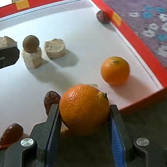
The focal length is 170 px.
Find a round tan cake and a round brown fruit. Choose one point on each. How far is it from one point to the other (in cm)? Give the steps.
Round tan cake: at (55, 48), depth ≈ 22.4 cm
Round brown fruit: at (31, 43), depth ≈ 19.8 cm
Difference in the image plane ≈ 2.7 cm
Depth difference = 22.4 − 19.8 = 2.6 cm
Straight-line distance = √(difference in the image plane² + depth difference²) = √(2.7² + 2.6²) = 3.7 cm
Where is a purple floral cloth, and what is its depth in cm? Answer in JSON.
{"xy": [162, 15], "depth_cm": 29.7}
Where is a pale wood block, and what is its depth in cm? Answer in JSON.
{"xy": [32, 60], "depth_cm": 20.8}
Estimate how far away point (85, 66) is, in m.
0.221
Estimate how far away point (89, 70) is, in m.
0.217
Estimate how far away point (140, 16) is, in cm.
29.8
